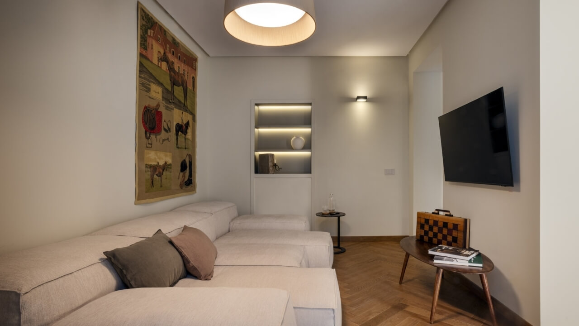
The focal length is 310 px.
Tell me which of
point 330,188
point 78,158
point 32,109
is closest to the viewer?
point 32,109

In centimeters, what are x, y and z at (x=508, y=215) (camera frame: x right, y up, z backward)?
(157, -37, -225)

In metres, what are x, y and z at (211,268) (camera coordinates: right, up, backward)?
(-0.53, -0.71, -2.13)

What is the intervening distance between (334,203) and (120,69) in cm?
333

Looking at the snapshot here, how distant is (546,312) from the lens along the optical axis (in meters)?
1.92

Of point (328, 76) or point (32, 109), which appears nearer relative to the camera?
point (32, 109)

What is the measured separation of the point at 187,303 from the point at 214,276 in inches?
35.7

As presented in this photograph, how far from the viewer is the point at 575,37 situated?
6.41 feet

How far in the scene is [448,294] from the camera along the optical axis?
277 cm

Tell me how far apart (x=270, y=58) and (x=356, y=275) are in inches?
134

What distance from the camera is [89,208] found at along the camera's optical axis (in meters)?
2.32

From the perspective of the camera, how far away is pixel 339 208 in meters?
4.88

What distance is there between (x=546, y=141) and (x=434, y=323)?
4.68 ft

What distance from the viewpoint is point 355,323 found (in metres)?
2.27

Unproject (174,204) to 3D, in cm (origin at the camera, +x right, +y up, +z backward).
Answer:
(-135, -49, -370)

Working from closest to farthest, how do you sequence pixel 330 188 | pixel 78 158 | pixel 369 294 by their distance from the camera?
pixel 78 158 < pixel 369 294 < pixel 330 188

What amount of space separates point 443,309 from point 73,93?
125 inches

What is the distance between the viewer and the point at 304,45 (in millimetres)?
4445

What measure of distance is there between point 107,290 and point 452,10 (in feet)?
12.4

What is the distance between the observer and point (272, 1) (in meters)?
1.61

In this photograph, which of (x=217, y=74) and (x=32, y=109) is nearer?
(x=32, y=109)

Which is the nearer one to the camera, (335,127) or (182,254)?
(182,254)

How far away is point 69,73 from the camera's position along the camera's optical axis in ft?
6.91
